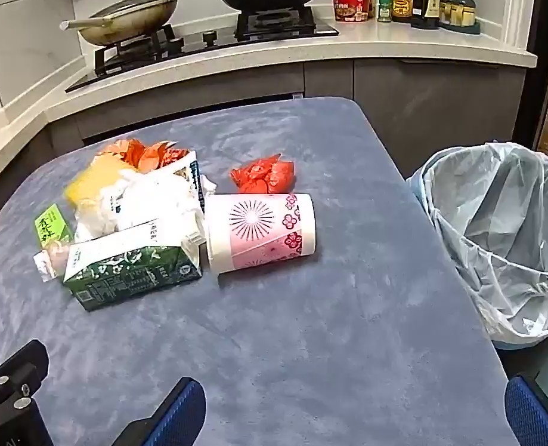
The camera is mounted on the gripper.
Depth of the plastic-lined bin at (521, 240) from the viewer? (Unit: inches)
Answer:
17.9 inches.
Measured from the camera, is the point at (230, 87) farther than the point at (518, 150)? Yes or no?
Answer:
Yes.
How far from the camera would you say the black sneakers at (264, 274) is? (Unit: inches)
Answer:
Not visible.
Which is at less depth: the point at (302, 357) or the point at (400, 201)?
Answer:
The point at (302, 357).
